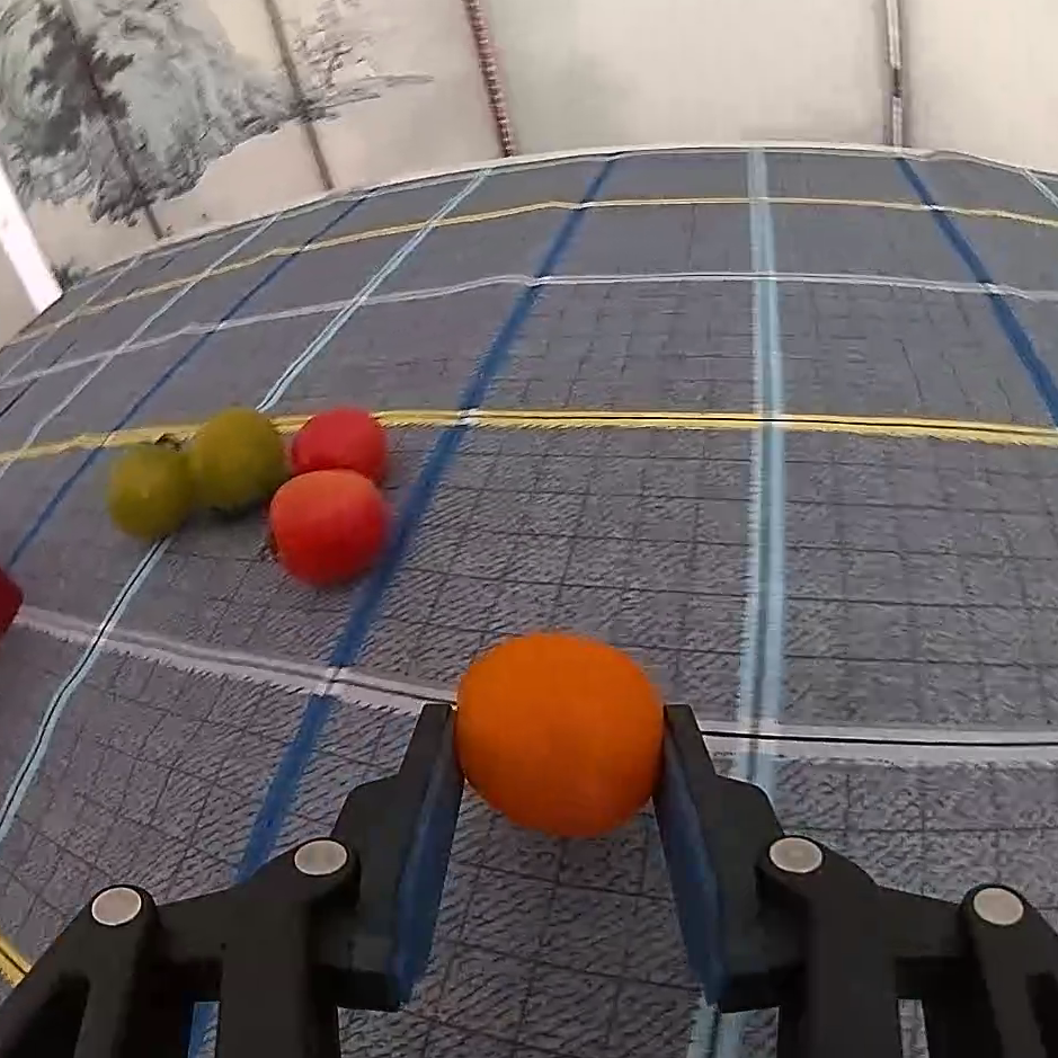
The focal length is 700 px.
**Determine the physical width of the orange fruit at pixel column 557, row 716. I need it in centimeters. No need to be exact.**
I'd estimate 3 centimeters.

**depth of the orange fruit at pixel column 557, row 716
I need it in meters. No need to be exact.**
Its depth is about 0.10 meters.

